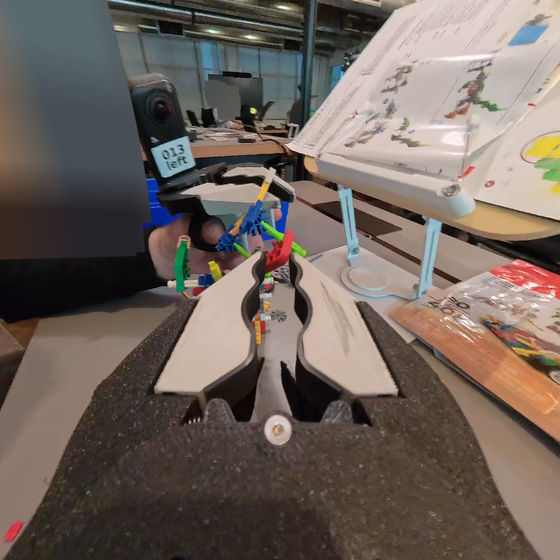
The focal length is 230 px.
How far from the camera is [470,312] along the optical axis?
0.316 meters

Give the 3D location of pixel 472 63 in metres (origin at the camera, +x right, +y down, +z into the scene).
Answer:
(0.194, -0.218, 0.236)

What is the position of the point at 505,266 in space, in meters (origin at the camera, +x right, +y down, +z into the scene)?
(0.408, -0.024, 0.426)

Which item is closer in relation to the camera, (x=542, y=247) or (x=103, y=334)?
(x=103, y=334)

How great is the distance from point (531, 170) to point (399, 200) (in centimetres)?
9.5

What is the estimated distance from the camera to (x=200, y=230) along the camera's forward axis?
0.681ft

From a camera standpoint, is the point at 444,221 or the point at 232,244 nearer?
the point at 232,244

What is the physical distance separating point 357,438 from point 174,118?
275 mm

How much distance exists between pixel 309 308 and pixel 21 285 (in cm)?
36.9

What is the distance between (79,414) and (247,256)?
0.218 metres

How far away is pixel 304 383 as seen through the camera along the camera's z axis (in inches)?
2.96

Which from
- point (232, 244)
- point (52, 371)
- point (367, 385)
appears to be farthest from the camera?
point (52, 371)

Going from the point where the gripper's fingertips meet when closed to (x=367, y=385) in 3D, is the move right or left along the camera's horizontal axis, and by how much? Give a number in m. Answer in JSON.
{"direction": "right", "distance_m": 0.024}

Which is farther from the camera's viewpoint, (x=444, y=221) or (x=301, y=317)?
(x=444, y=221)

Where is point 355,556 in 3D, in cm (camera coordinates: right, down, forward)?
(1.2, 4.3, 3.6)

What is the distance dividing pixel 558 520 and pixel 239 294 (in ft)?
0.890

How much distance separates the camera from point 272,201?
0.504 ft

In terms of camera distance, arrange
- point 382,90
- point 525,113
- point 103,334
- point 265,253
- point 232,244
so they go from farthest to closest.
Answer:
point 382,90, point 103,334, point 525,113, point 232,244, point 265,253

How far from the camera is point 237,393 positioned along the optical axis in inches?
2.78

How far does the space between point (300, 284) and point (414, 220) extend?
231.8 cm

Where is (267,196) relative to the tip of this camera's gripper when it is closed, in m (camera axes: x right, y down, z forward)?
(-0.009, -0.040, 0.003)

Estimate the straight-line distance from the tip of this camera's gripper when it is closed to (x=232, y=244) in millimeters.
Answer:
36

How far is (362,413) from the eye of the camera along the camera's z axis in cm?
6.1

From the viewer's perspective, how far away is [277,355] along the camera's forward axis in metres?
0.271

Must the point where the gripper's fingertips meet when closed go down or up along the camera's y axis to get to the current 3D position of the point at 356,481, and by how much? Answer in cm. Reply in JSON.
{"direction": "down", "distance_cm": 5.3}

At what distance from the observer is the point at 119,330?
29.8 cm

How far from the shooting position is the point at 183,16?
4.992m
